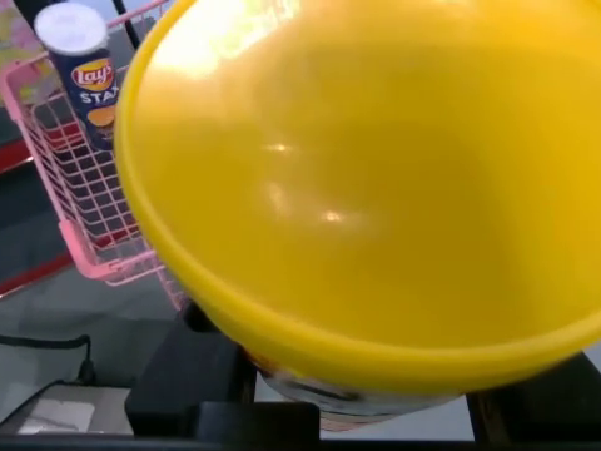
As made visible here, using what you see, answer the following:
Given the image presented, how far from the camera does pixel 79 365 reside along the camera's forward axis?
3.472ft

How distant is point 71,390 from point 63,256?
13.54 inches

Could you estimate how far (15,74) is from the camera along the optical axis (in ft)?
1.73

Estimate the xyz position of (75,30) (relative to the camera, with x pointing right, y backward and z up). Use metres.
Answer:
(-0.243, -0.453, 0.211)

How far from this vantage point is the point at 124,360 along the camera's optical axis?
1093 millimetres

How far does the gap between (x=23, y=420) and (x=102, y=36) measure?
2.679 feet

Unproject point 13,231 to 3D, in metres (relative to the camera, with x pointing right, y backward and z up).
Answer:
(-0.705, -1.032, -0.014)

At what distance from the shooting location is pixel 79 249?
453 mm

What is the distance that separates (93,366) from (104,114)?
2.514 ft

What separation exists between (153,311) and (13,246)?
0.37m

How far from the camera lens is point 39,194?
105.3 cm

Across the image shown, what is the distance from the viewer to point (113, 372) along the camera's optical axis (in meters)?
1.08

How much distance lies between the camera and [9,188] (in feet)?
3.44

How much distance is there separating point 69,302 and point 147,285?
0.20 metres

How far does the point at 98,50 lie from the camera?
0.46 metres

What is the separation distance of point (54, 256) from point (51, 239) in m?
0.04

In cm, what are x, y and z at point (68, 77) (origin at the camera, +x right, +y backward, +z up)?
(-26.6, -48.0, 17.0)

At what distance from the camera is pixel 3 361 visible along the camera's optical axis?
3.494 ft
